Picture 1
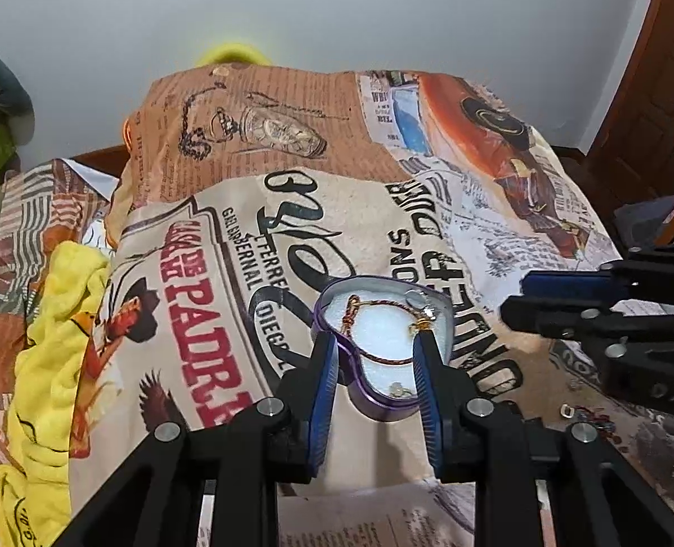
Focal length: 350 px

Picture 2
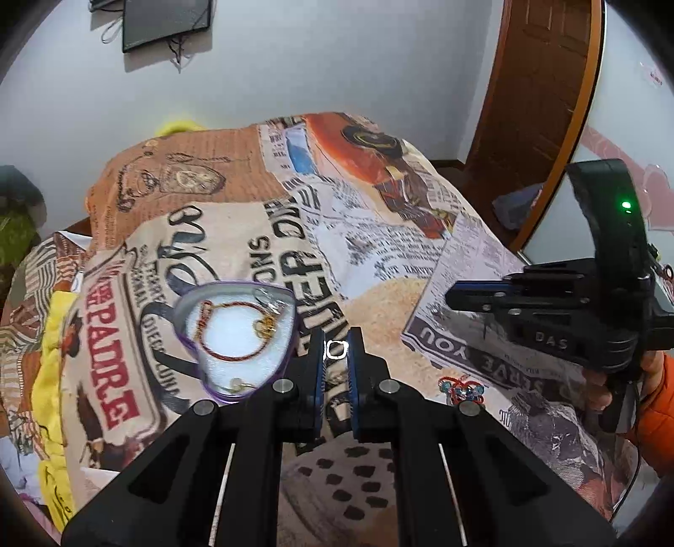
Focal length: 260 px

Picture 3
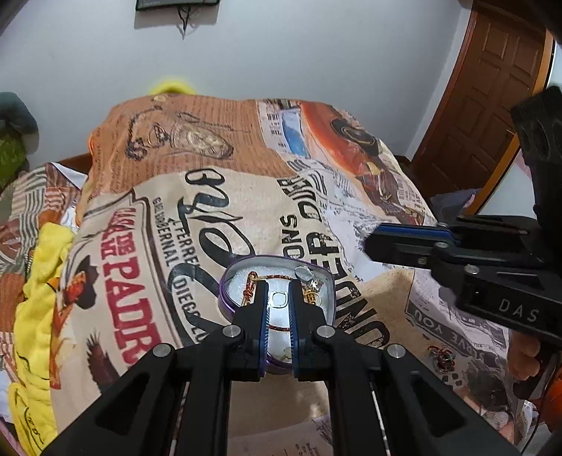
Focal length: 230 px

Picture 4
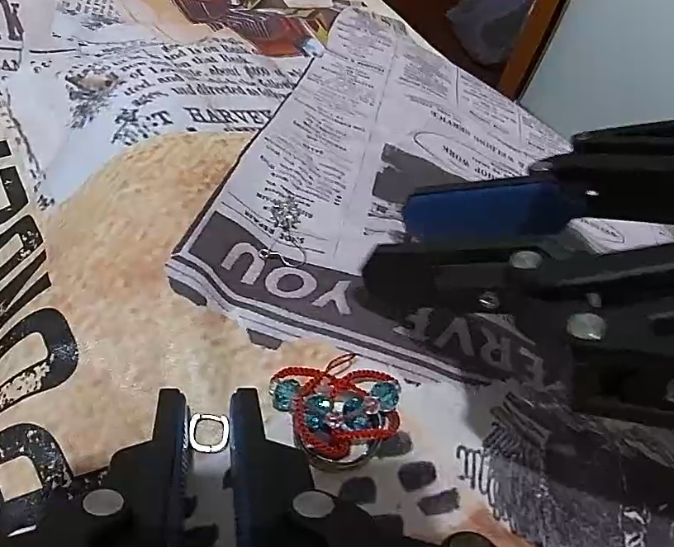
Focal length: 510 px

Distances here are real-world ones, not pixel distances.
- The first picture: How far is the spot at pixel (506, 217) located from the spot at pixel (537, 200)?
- 15.7 centimetres
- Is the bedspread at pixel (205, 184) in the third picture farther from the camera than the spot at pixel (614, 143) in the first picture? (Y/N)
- N
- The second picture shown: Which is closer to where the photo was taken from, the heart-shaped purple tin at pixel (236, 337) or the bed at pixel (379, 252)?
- the heart-shaped purple tin
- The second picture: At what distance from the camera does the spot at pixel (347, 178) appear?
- 52.5 centimetres
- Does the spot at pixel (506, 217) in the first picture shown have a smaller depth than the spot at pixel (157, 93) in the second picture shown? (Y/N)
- Y
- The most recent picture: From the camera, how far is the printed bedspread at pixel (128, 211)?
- 15.0 centimetres
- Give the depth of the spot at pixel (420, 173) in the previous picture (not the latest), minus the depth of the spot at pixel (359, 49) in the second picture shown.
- 83.2 centimetres
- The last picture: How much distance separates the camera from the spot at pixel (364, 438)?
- 12.1 centimetres
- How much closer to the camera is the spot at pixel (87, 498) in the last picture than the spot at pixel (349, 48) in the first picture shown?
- 105.6 centimetres
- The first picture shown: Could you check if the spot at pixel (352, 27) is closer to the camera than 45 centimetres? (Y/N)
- N
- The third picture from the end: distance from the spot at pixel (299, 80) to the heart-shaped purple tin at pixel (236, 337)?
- 132.6 centimetres
